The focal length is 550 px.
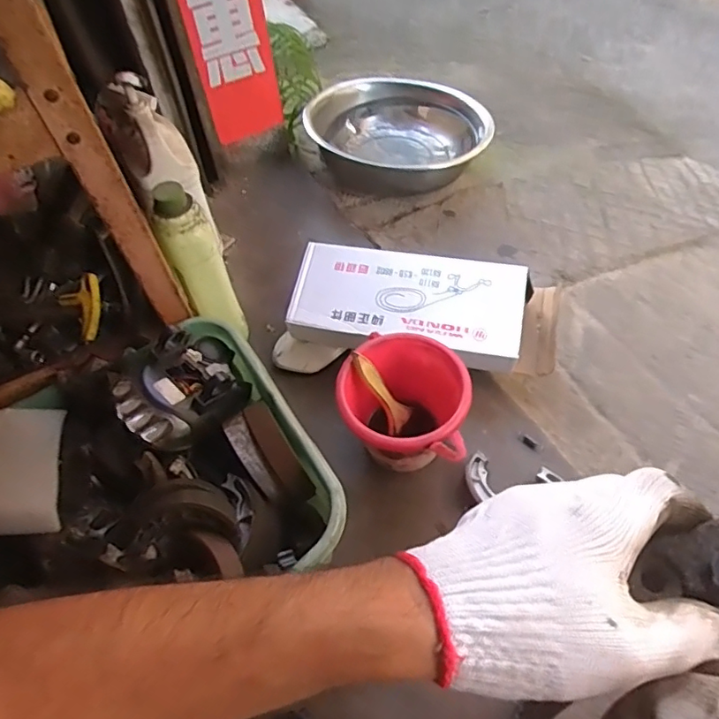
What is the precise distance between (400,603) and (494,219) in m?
0.908

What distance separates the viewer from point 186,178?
0.778 metres

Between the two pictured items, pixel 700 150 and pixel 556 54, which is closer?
pixel 700 150

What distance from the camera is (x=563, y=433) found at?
736 millimetres

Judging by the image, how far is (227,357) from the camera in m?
0.665

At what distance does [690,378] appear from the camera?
81.4 cm

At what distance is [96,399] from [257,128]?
2.260ft

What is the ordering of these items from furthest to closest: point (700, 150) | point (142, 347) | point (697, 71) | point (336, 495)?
point (697, 71) > point (700, 150) > point (142, 347) > point (336, 495)

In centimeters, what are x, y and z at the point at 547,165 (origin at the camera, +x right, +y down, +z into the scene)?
(39.8, -41.1, 116.2)

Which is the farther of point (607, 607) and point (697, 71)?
point (697, 71)

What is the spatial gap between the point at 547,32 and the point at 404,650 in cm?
214.2

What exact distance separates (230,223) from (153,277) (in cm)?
44.9

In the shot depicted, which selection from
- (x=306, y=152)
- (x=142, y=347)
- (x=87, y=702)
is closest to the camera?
(x=87, y=702)

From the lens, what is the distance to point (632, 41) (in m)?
1.801

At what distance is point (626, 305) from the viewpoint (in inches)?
35.85

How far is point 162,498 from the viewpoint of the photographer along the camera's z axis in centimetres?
51.5

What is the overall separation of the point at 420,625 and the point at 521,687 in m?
0.043

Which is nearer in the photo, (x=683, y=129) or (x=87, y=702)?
(x=87, y=702)

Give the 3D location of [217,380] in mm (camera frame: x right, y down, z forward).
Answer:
(-149, 22, 578)

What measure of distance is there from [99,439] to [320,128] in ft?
2.458

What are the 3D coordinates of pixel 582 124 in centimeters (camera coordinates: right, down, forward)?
(56.1, -58.9, 137.7)

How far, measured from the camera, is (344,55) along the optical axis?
1625 millimetres

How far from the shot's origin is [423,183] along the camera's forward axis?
3.461 ft
